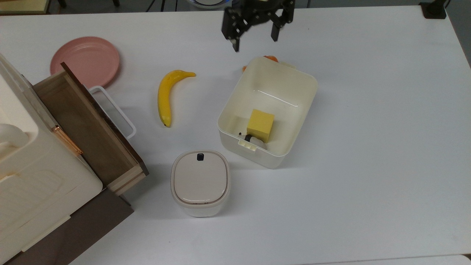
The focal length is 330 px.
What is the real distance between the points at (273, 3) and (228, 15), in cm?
8.7
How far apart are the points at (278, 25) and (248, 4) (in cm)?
10.6
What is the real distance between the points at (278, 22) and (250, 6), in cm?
9.1
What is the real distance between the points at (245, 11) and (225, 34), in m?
0.062
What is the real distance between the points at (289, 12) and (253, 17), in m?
0.086
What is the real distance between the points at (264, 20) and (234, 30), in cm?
6.3
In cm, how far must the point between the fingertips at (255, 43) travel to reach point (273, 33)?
4.5
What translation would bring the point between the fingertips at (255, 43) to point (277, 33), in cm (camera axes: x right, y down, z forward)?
4.8, -1.7, -1.3
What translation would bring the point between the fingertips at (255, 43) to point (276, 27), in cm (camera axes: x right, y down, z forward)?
4.5, -2.7, -2.4
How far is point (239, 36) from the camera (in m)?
0.664
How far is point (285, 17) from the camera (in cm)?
68.8
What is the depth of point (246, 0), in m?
0.599
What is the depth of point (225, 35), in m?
0.655
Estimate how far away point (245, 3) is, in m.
0.605
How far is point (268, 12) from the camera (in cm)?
63.5
